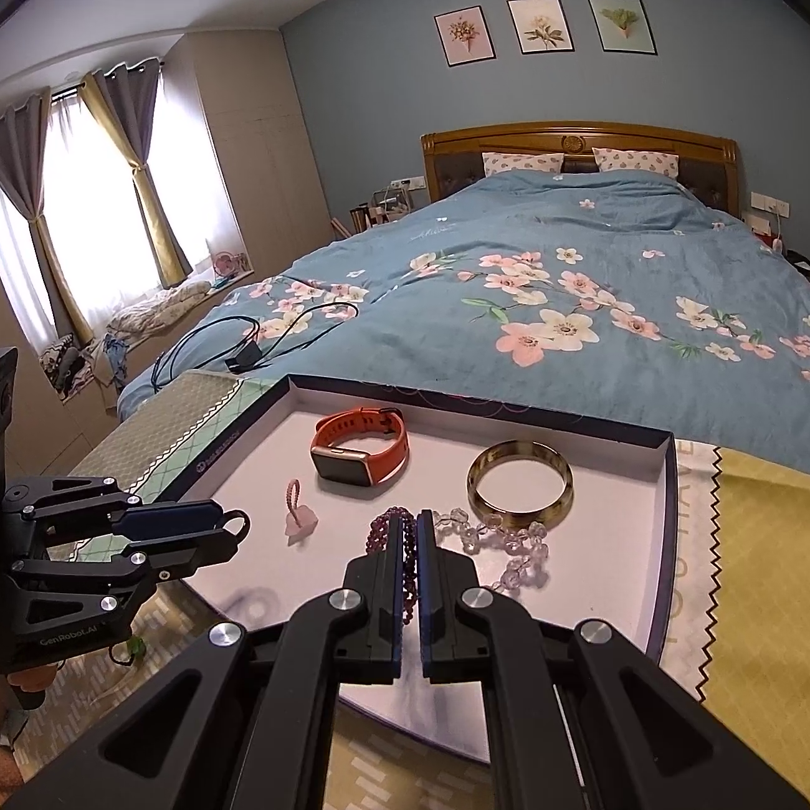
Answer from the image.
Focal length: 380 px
To grasp the orange smartwatch at x=343, y=465, the gripper must open about 6.2 centimetres.
Taking depth into account, the orange smartwatch at x=343, y=465 and the small charm at x=301, y=521 are 4.3 centimetres apart.
